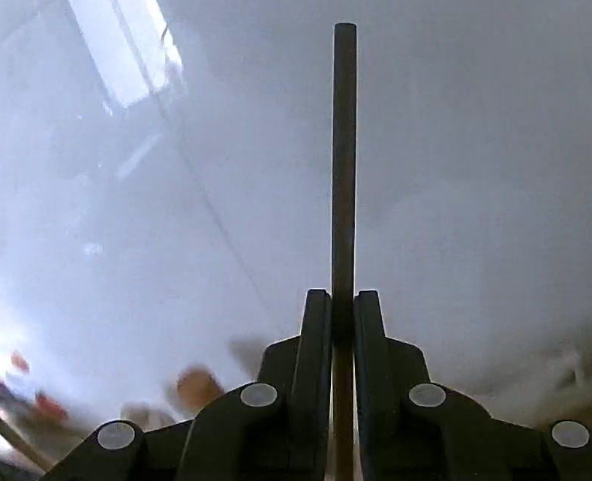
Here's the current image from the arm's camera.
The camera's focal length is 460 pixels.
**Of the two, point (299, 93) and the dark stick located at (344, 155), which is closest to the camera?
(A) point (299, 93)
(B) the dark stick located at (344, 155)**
(B) the dark stick located at (344, 155)

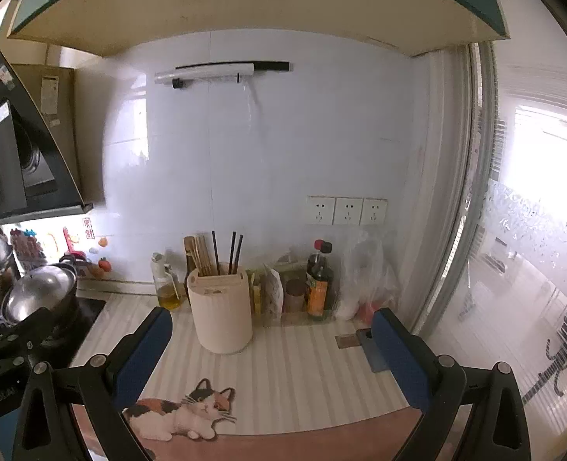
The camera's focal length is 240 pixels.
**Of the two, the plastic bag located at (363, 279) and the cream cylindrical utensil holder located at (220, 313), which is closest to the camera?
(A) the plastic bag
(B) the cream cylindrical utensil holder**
(B) the cream cylindrical utensil holder

